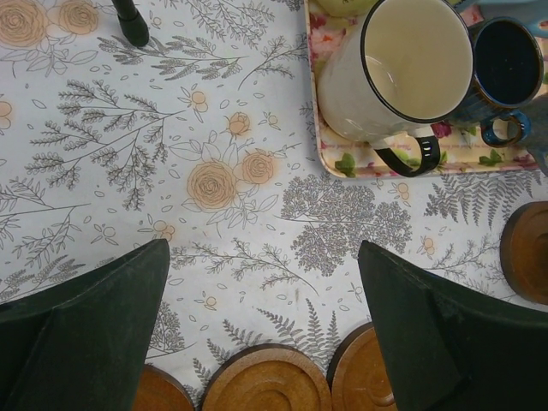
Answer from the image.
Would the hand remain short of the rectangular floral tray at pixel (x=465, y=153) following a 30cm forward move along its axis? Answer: no
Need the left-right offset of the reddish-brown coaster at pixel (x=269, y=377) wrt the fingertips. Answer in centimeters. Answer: The arm's lateral step to align the jaws with the reddish-brown coaster at pixel (x=269, y=377) is 0.3cm to the right.
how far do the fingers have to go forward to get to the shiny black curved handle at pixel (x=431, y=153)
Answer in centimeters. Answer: The along-axis distance from the fingertips to the shiny black curved handle at pixel (x=431, y=153) works out to 9.7cm.
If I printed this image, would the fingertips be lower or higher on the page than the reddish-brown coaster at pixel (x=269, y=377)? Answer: In the image, the fingertips appear higher than the reddish-brown coaster at pixel (x=269, y=377).
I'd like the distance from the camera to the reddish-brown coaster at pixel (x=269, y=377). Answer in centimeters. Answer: The distance between the lens and the reddish-brown coaster at pixel (x=269, y=377) is 27.0cm.
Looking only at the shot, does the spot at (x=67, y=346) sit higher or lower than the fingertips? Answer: In the shot, the spot at (x=67, y=346) appears lower than the fingertips.
